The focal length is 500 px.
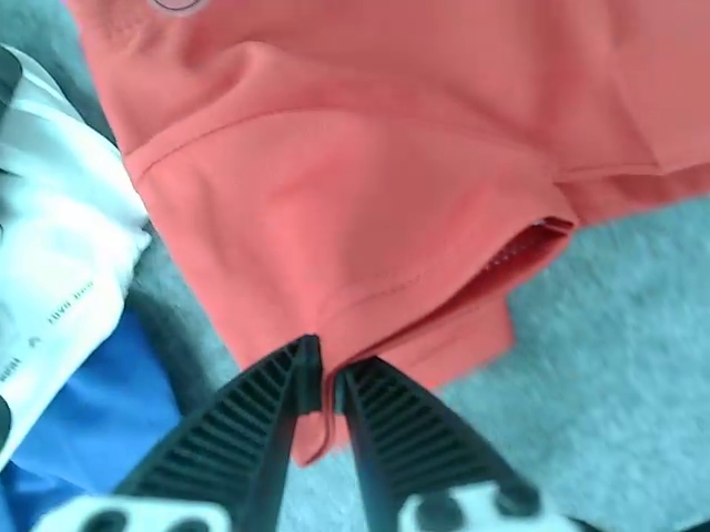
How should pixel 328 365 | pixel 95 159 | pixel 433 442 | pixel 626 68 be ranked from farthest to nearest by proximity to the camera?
1. pixel 95 159
2. pixel 626 68
3. pixel 328 365
4. pixel 433 442

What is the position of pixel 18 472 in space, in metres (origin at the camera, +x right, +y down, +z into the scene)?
(-0.164, 0.100, 0.244)

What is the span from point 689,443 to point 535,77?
0.195m

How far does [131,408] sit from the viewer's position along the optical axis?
0.718 ft

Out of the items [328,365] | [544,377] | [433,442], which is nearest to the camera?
[433,442]

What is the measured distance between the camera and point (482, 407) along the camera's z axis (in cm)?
24.9

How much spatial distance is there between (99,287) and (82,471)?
8.2 centimetres

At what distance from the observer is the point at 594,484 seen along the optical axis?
25.6 centimetres

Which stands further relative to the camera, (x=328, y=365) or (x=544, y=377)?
(x=544, y=377)

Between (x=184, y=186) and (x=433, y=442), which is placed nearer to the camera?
(x=433, y=442)

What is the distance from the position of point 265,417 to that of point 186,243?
12.2 cm

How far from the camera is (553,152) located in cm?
19.5

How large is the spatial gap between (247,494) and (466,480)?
1.39 inches

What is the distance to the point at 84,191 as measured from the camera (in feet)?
0.699

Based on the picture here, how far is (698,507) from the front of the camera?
0.256 metres

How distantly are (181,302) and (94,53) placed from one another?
11.3 centimetres

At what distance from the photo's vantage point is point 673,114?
19.0cm

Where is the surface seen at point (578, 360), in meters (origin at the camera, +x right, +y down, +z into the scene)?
(0.108, 0.045, 0.240)

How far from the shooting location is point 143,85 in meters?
0.198

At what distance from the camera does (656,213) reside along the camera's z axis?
22.2 centimetres

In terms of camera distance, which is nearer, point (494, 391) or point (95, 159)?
point (95, 159)

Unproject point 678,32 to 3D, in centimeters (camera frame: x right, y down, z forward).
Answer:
(12.2, -8.8, 18.7)

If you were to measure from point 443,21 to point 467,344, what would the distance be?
0.132 m
